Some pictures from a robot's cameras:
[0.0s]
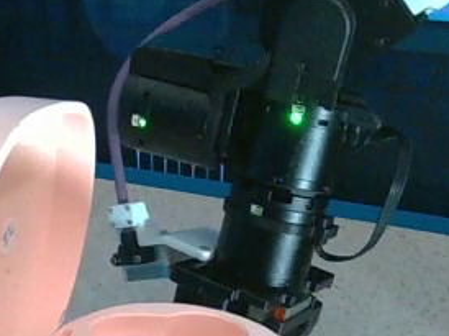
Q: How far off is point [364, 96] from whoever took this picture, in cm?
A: 68.7 cm.
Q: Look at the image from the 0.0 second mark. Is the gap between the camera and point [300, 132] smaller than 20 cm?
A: No.
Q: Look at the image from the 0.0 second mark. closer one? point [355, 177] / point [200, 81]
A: Point [200, 81].
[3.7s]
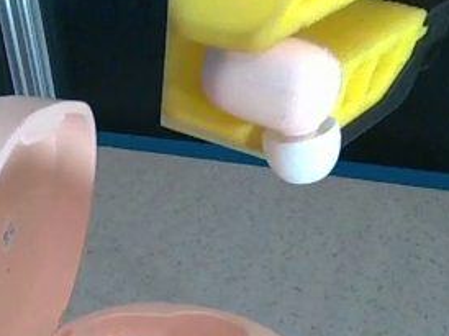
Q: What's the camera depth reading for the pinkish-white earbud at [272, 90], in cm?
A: 9.3 cm.
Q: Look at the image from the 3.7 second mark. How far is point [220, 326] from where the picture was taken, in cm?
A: 9.6 cm.
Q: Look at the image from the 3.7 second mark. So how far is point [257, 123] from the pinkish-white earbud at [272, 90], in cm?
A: 0.7 cm.
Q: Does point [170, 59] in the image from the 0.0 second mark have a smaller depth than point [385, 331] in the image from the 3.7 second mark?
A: Yes.
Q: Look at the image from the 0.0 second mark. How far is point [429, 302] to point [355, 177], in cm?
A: 20.0 cm.
